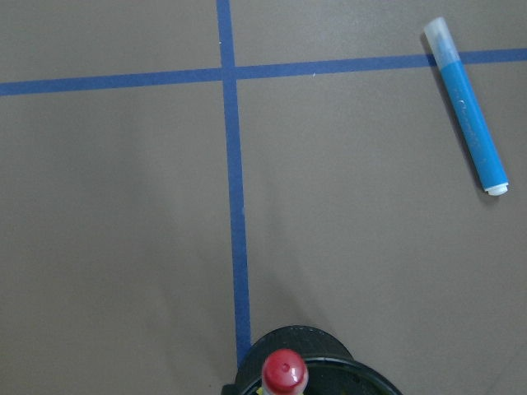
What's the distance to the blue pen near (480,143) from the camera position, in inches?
10.4 in.
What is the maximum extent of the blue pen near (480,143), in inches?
5.3 in.
